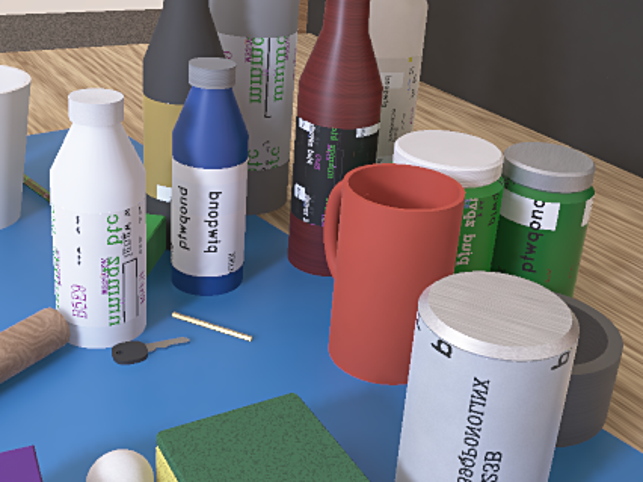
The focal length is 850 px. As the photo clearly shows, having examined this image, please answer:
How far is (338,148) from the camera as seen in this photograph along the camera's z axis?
587 millimetres

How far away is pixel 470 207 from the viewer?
1.771 ft

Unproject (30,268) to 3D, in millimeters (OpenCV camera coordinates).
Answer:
(-203, 18, 615)

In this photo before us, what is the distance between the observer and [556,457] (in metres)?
0.47

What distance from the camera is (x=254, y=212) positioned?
28.26 inches

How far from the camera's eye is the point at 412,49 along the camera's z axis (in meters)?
0.64

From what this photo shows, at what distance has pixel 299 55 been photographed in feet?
4.00

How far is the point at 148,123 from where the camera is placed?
2.026 ft

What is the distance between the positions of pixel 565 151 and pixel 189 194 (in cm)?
26.1

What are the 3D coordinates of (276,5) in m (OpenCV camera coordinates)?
(-0.034, -0.180, 0.645)

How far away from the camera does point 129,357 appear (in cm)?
52.2

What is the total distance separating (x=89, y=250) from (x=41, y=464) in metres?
0.12
